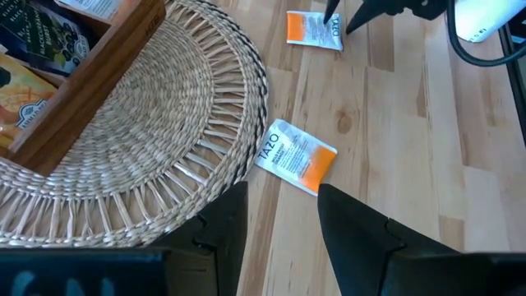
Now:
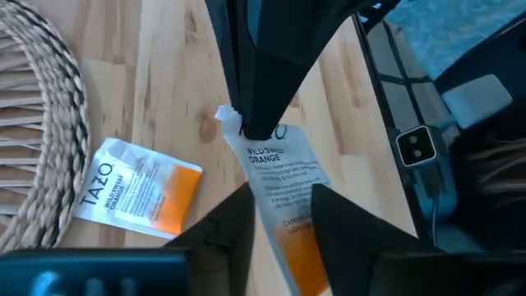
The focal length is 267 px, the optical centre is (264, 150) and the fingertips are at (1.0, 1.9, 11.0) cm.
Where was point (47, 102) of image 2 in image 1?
[246, 91]
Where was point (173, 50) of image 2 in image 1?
[324, 64]
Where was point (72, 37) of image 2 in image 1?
[263, 52]
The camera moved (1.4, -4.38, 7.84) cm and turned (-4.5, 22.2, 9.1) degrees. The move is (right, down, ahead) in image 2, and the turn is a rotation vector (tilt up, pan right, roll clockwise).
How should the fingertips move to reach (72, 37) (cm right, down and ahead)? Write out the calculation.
Match in image 1: (263, 52)
Lens distortion: small
Corrected for the turn = (263, 52) rotated by (4.5, -22.2, -9.1) degrees = (132, 27)
Parallax in x = 132 - 72 = 60 px
Pixels from centre = 132 - 264 = -132 px
Depth = (focal length * move right - pixels from centre * move ahead) / parallax = (267 * 1.4 - (-132) * 7.84) / 60 = (373.8 - (-1034.88)) / 60 = 1408.68 / 60 = 23.5 cm
Right of the camera: about -17.1 cm
Down from the camera: about -10.1 cm
Offset = (right, down, depth) - fingertips = (-17.1, -10.1, 23.5) - (1.0, 1.9, 11.0) = (-18.1, -12.0, 12.5) cm
Between the fingers? no
